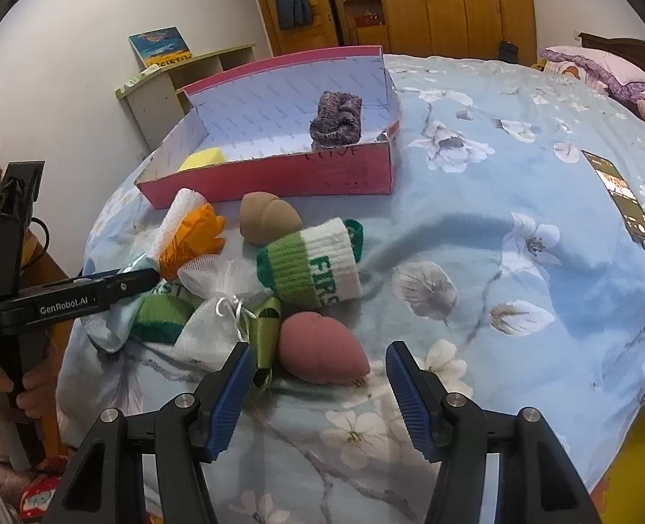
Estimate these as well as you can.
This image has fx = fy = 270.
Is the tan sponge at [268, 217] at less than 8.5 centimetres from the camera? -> no
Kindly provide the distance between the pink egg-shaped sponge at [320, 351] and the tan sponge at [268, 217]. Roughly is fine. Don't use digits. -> eleven centimetres
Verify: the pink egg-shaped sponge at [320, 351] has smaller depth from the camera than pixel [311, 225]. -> yes
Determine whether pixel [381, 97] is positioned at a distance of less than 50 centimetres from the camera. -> yes
